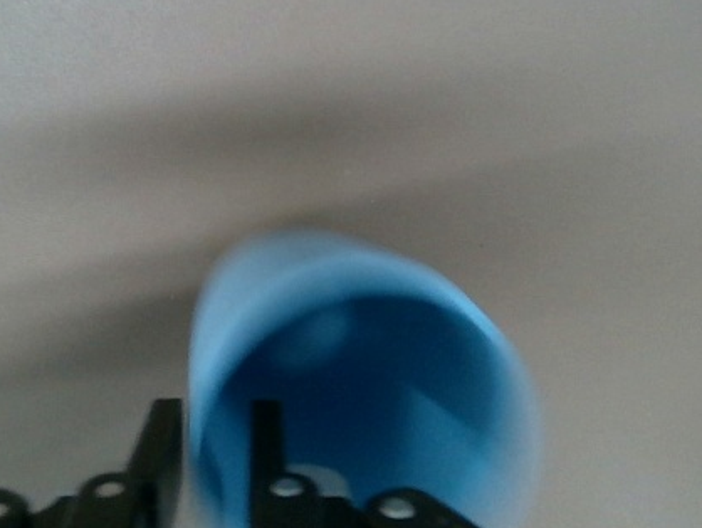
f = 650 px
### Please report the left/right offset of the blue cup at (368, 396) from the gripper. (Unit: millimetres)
right: 50 millimetres

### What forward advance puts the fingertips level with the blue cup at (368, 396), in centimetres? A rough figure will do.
approximately 6 centimetres

